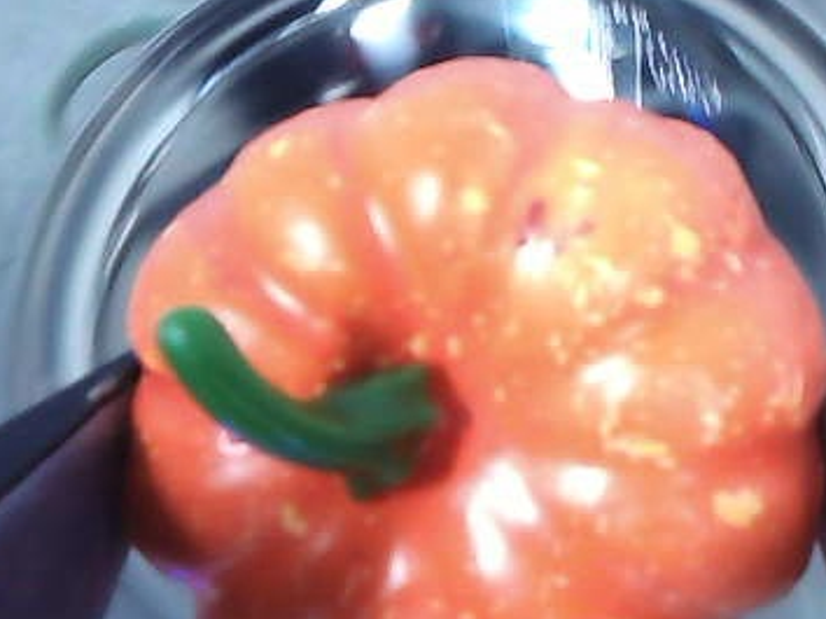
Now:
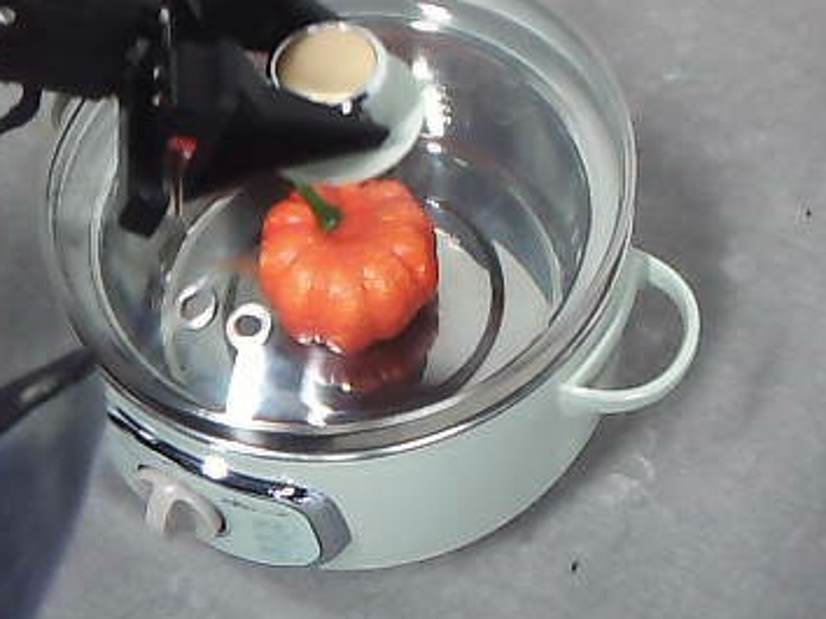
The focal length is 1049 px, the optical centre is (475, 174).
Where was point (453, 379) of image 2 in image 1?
hidden
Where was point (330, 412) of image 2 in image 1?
hidden
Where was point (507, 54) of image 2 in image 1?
[706, 12]
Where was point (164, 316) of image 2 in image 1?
hidden
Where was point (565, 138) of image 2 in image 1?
[803, 147]
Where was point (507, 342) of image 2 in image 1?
hidden
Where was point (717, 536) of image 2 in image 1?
out of view
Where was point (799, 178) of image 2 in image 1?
out of view
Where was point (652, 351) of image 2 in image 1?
out of view
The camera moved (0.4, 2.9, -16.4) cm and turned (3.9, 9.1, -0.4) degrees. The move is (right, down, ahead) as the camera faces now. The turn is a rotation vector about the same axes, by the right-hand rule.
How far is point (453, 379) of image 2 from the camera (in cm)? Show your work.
In image 1: hidden, so can't triangulate
Depth by eye ≈ 50.2 cm
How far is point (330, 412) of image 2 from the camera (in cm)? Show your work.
In image 1: hidden, so can't triangulate
Depth by eye ≈ 47.9 cm
